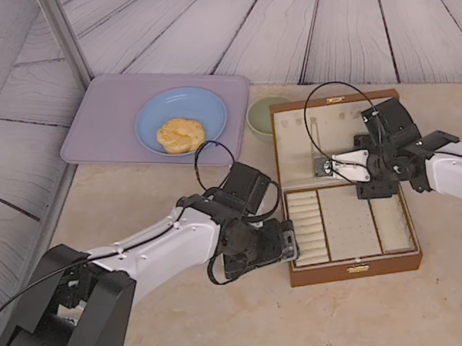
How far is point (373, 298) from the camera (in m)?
0.908
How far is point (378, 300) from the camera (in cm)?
90.3
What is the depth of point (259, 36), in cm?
115.9
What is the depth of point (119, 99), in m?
1.210
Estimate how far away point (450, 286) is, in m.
0.922
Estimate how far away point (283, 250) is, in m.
0.812
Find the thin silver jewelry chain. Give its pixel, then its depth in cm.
(203, 302), 90.3 cm
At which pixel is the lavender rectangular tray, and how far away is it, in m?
(115, 101), 1.208 m
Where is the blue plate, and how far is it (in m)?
(176, 101), 1.190 m
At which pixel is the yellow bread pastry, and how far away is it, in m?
(178, 135), 1.096 m
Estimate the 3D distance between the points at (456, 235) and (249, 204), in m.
0.433
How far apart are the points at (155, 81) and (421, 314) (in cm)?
78.4
